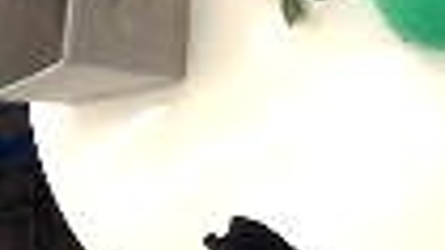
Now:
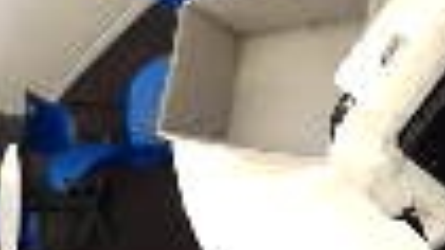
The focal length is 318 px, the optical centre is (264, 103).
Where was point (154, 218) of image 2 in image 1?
hidden
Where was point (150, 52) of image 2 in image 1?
hidden
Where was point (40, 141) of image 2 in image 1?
out of view
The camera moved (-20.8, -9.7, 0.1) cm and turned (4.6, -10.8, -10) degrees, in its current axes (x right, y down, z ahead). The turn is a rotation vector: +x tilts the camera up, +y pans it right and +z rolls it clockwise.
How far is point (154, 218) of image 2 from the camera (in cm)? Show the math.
In image 1: hidden, so can't triangulate
Estimated depth ≈ 212.5 cm
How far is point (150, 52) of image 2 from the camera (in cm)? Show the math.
In image 1: hidden, so can't triangulate
Estimated depth ≈ 265.0 cm
